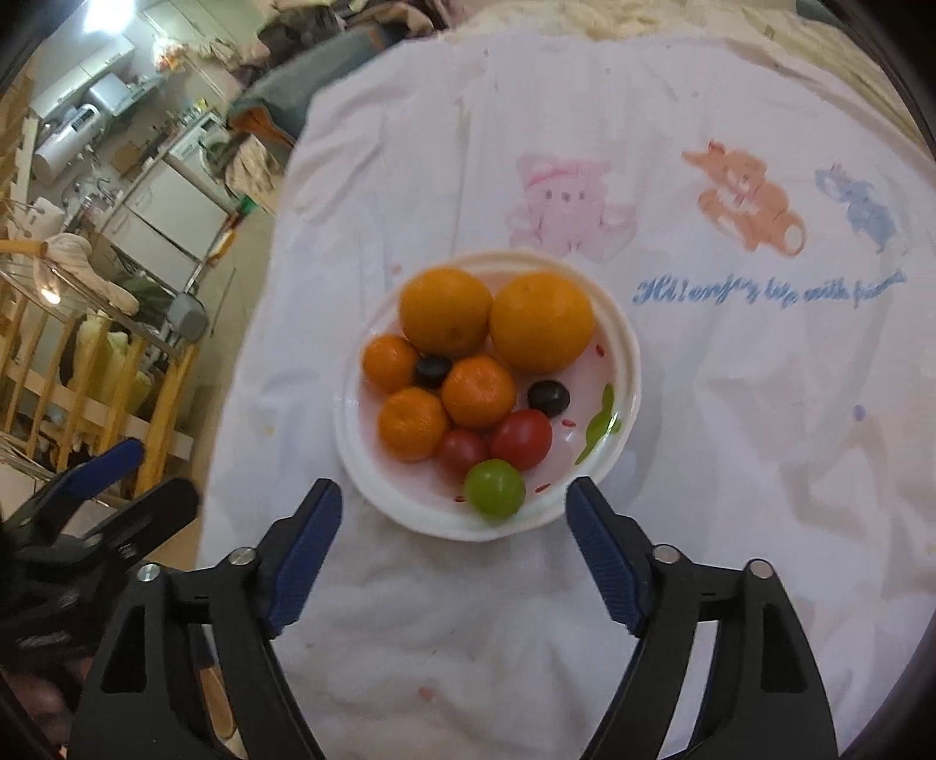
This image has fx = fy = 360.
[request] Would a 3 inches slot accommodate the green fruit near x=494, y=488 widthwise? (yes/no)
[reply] yes
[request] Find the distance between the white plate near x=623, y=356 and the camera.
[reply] about 7.5 inches
